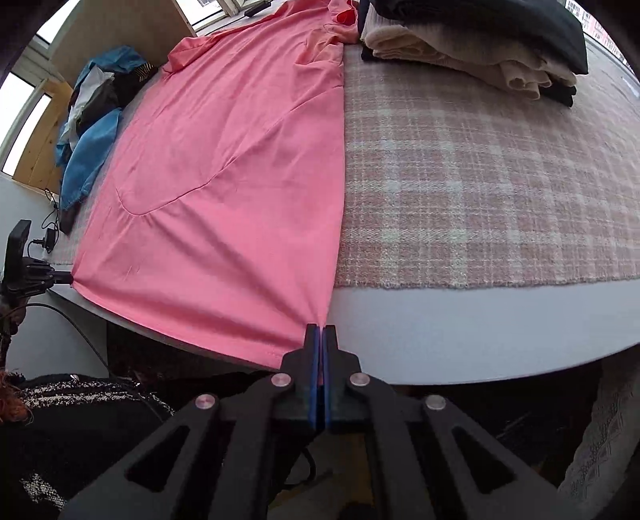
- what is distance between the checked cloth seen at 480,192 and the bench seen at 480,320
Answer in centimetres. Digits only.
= 8.3
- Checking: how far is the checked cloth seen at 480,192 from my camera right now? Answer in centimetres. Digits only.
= 13.3
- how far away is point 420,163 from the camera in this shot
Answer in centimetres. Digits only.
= 15.2
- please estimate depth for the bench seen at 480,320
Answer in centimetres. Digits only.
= 12.2
